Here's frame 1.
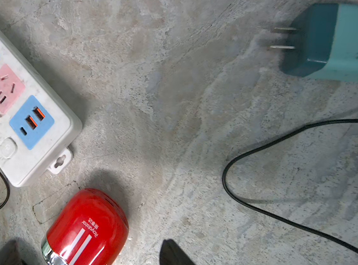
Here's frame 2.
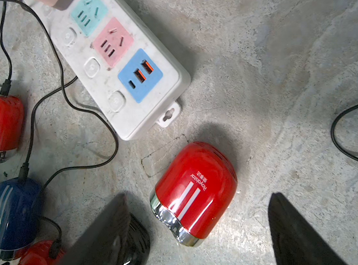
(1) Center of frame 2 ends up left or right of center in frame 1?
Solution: Left.
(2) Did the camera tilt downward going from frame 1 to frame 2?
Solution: Yes.
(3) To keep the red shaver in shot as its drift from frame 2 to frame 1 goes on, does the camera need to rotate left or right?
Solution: Left.
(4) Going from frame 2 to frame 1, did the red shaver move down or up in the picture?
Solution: Down.
